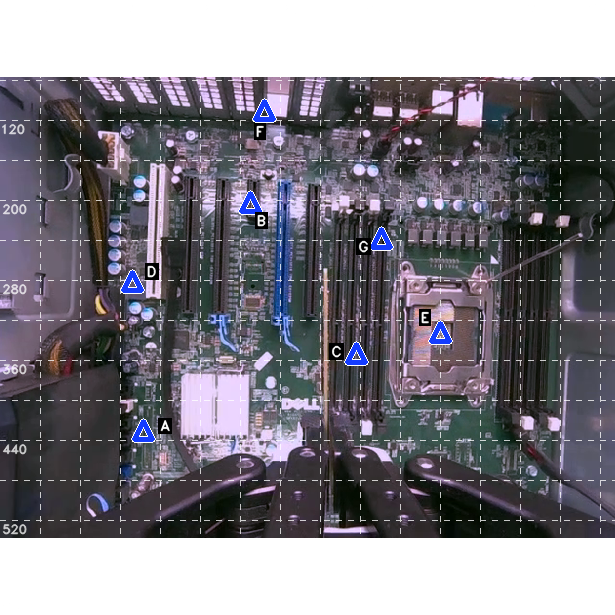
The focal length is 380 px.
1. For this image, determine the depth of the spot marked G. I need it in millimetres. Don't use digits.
two hundred sixty-three millimetres
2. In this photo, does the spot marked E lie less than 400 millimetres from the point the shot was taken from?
yep
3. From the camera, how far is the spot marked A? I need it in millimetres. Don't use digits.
two hundred fifty-three millimetres
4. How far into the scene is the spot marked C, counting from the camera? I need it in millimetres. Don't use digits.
two hundred sixty-three millimetres
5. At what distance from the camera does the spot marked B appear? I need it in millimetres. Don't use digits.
two hundred fifty millimetres
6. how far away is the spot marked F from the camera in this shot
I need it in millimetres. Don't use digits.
two hundred forty-three millimetres
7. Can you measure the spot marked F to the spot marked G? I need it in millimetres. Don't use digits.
one hundred fourteen millimetres
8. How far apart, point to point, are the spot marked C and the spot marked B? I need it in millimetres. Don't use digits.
one hundred twenty-five millimetres
